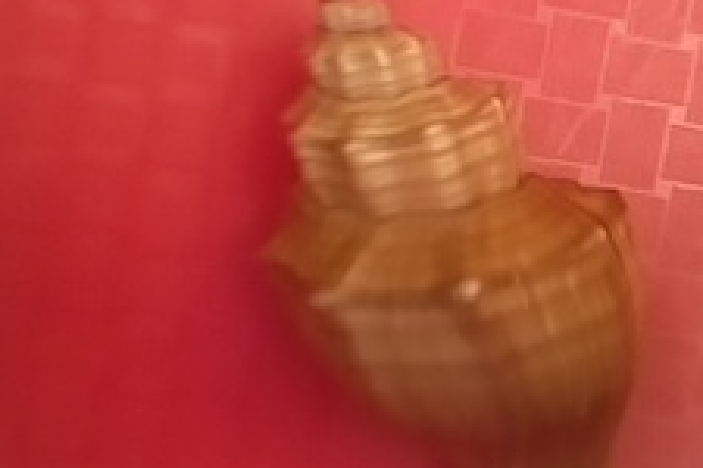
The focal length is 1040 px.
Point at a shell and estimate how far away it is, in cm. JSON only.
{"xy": [470, 313], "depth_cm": 9.2}
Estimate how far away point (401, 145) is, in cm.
9.8
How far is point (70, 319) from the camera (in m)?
0.116
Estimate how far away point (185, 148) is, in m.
0.115
